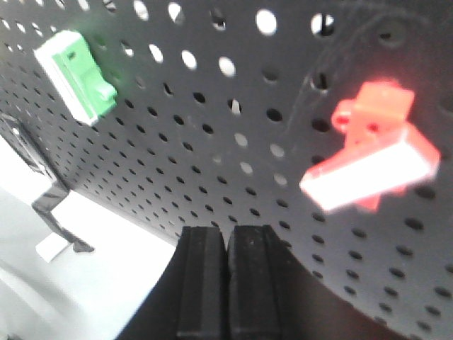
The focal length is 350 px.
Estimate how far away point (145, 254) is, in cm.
31.1
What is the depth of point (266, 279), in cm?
8.9
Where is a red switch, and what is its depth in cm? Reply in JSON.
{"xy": [374, 159], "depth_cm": 9.7}
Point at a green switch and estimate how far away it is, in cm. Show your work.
Position in the image: (78, 74)
Edges: (56, 90), (97, 64)
Apparent size = √((97 - 56)² + (90 - 64)²) = 49 px
Actual size ≈ 2.3 cm
Depth = focal length · actual size / apparent size = 350 · 2.3 / 49 = 16.4 cm
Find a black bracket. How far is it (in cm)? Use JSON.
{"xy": [49, 196], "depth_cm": 37.6}
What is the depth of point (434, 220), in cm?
12.5
